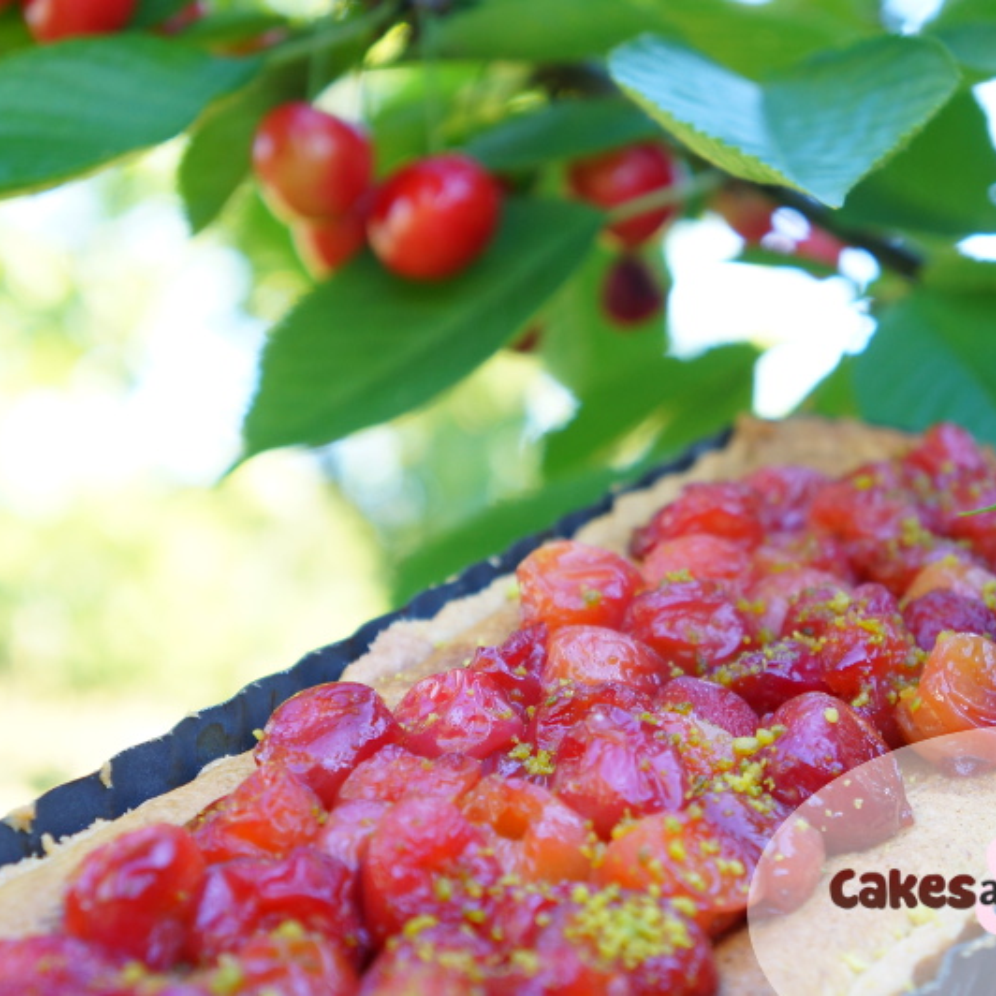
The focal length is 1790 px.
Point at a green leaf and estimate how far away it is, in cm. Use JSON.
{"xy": [47, 117], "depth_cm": 29.1}
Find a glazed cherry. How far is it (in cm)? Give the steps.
Position in the image: (278, 903)
Endpoints: (197, 908), (356, 895)
Size in the image = sqrt((356 - 197)**2 + (908 - 895)**2) = 160 px
Actual size ~ 1.9 cm
Depth = focal length * actual size / size in the image = 1790 * 1.9 / 160 = 21.3 cm
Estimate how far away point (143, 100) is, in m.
0.298
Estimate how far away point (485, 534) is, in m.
0.334
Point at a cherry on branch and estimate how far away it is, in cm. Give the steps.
Position in the image: (433, 216)
Endpoints: (377, 257), (489, 175)
Size in the image = sqrt((489 - 377)**2 + (257 - 175)**2) = 139 px
Actual size ~ 2.5 cm
Depth = focal length * actual size / size in the image = 1790 * 2.5 / 139 = 32.2 cm
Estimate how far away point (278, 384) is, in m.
0.315
